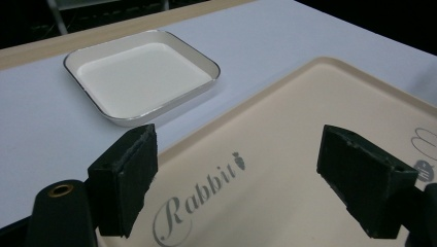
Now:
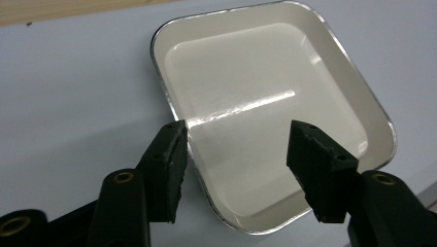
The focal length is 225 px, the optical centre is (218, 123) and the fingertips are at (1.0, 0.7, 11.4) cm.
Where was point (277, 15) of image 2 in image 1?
[145, 40]
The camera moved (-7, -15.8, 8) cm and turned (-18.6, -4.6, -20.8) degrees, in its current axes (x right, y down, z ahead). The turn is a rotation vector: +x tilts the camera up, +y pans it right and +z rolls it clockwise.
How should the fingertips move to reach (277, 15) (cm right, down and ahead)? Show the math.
Same point in image 1: (145, 40)
Lens distortion: small
With the camera's turn undone = (145, 40) rotated by (18.6, 4.6, 20.8) degrees = (206, -77)
Disparity in y = -77 - 15 = -92 px
Pixels from centre = -77 - 123 = -200 px
Depth = (focal length * move down - pixels from centre * move ahead) / disparity = (225 * (-15.8) - (-200) * 8) / (-92) = (-3555 - (-1600)) / (-92) = -1955 / (-92) = 21.2 cm
Right of the camera = (x - centre x) * depth / focal length = (277 - 218) * 21.2 / 225 = 5.6 cm
Down from the camera = (y - centre y) * depth / focal length = (15 - 123) * 21.2 / 225 = -10.2 cm
From the fingertips = (right, down, depth) - fingertips = (5.6, -10.2, 21.2) - (1.0, 0.7, 11.4) = (4.6, -10.9, 9.8) cm
Between the fingers? no
